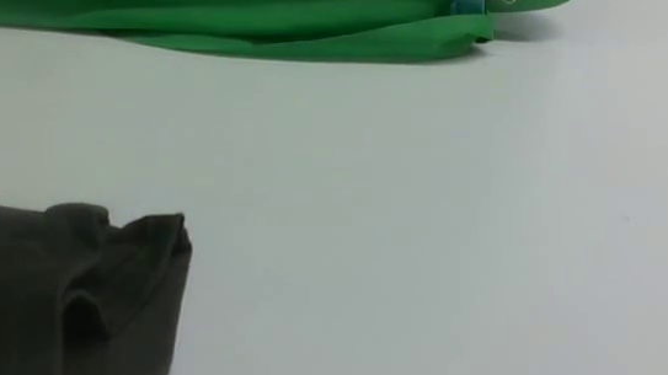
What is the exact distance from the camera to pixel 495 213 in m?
0.476

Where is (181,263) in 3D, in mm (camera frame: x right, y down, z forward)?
(-57, 29, 413)

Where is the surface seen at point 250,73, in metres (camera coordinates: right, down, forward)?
(-0.044, -0.060, 0.582)

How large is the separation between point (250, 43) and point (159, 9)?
0.200 ft

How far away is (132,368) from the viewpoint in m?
0.363

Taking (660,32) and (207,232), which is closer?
(207,232)

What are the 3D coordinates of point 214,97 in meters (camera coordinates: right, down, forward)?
(-0.059, -0.045, 0.555)

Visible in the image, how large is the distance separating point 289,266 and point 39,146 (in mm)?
141

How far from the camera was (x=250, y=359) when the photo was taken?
38.1cm

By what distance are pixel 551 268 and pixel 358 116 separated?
5.71 inches

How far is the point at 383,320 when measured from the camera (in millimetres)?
406

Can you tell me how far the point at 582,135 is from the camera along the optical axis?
54.5cm

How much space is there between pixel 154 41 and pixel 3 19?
0.299 feet

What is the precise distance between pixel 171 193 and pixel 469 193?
129 mm

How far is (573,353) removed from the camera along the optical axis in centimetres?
39.9

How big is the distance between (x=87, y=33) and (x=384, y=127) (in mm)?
193

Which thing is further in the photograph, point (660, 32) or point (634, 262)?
point (660, 32)

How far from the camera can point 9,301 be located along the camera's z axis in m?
0.378

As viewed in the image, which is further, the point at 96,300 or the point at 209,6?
the point at 209,6

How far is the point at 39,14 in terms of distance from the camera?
2.105ft

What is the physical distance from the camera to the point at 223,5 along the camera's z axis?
64.9 centimetres
